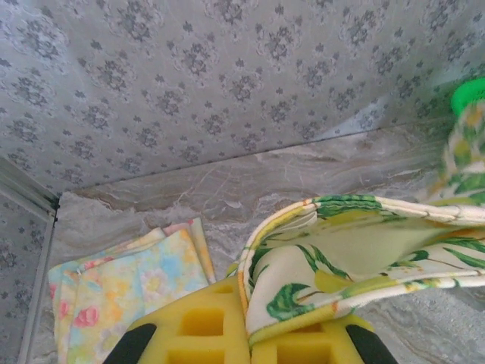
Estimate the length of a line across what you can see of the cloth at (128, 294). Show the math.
True size: about 24.0 cm
Opposite edges: (54, 323), (210, 264)
Size in the image = sqrt((210 - 54)^2 + (323 - 264)^2) = 167 px
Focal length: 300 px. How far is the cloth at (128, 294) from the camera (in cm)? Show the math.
Depth = focal length * true size / size in the image = 300 * 24.0 / 167 = 43.1 cm
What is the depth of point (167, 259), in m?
0.474
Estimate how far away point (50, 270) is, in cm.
48.2
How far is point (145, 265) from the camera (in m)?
0.474
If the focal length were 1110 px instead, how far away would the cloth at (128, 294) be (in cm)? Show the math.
Depth = focal length * true size / size in the image = 1110 * 24.0 / 167 = 159.5 cm
